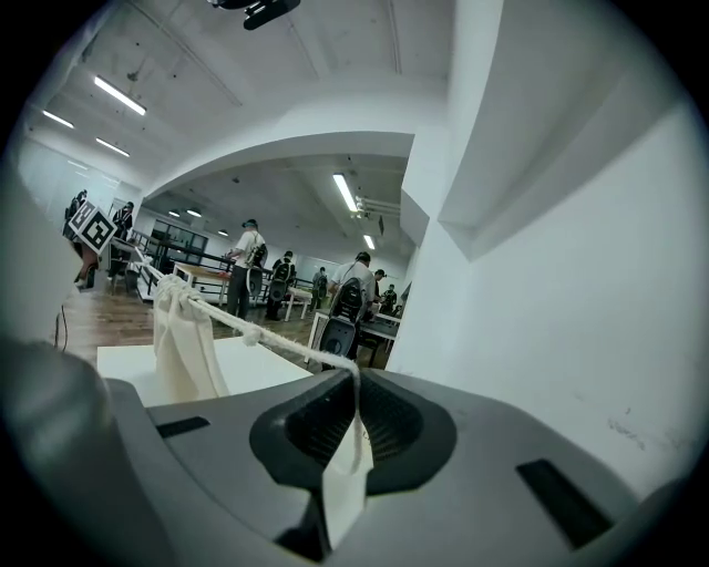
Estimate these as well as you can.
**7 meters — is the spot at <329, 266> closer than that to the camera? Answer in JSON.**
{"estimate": true}

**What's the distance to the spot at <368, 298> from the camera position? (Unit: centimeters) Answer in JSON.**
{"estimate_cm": 184.7}

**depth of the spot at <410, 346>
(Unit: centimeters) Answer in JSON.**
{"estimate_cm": 60.3}

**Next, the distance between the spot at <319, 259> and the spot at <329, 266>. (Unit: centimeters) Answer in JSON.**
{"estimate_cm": 44.4}

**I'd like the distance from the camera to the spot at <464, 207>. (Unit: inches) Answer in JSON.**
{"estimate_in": 19.7}

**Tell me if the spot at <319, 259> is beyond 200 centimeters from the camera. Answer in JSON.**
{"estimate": true}

